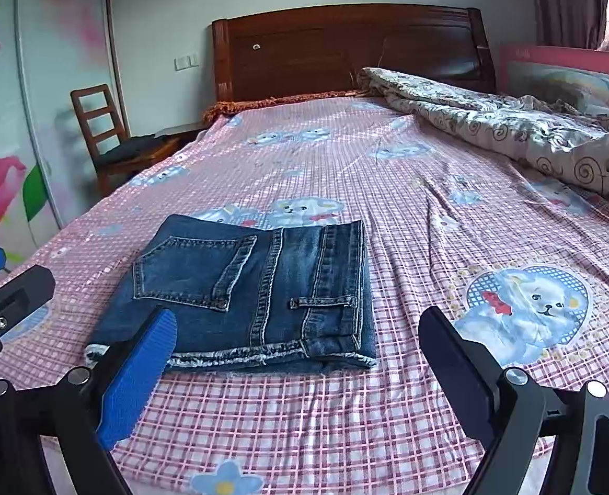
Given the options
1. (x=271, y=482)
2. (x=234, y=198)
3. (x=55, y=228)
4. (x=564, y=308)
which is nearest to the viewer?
(x=271, y=482)

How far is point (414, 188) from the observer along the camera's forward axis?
569mm

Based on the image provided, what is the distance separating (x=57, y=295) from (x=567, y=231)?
75.0 cm

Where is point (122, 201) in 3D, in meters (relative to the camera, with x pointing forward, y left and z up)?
(0.677, 0.432, 0.102)

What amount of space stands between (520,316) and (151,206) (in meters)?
0.659

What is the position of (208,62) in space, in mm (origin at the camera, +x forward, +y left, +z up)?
(1790, 623, 1195)

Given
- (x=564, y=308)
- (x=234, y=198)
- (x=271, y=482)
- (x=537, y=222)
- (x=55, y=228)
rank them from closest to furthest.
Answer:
(x=271, y=482) → (x=564, y=308) → (x=537, y=222) → (x=234, y=198) → (x=55, y=228)

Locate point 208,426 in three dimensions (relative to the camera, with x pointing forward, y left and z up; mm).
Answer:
(214, 72, -139)

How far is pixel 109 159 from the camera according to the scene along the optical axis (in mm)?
1331

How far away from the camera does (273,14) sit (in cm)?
160.9

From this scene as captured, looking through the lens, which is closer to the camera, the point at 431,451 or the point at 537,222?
the point at 431,451

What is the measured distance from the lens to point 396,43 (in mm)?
1657

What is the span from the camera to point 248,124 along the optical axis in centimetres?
125.3

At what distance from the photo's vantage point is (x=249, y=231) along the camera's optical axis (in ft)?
1.330

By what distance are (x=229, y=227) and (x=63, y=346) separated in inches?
10.27

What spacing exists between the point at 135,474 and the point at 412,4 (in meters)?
2.341

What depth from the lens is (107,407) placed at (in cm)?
6.3

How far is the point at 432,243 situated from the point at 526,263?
0.129 meters

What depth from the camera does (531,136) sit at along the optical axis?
22.69 inches

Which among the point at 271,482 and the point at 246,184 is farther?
the point at 246,184

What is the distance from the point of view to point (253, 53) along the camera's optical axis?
67.07 inches

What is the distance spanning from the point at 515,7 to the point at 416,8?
863mm
